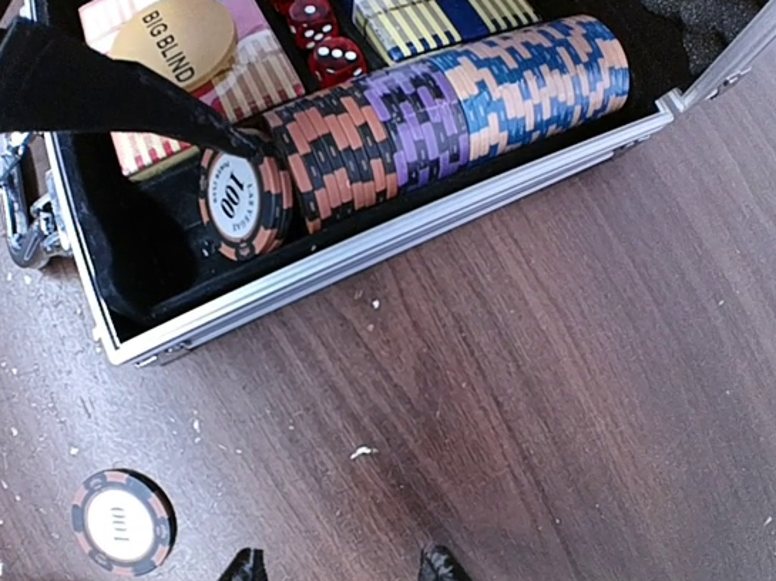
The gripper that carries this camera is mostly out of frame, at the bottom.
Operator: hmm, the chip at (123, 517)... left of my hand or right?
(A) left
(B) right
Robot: (A) left
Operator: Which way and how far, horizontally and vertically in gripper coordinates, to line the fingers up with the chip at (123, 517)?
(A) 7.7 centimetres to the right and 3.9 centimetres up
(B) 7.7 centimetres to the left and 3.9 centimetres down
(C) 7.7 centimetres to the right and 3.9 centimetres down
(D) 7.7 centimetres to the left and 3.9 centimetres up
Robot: (B) 7.7 centimetres to the left and 3.9 centimetres down
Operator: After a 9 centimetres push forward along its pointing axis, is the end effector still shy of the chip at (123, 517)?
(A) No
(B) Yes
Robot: (A) No
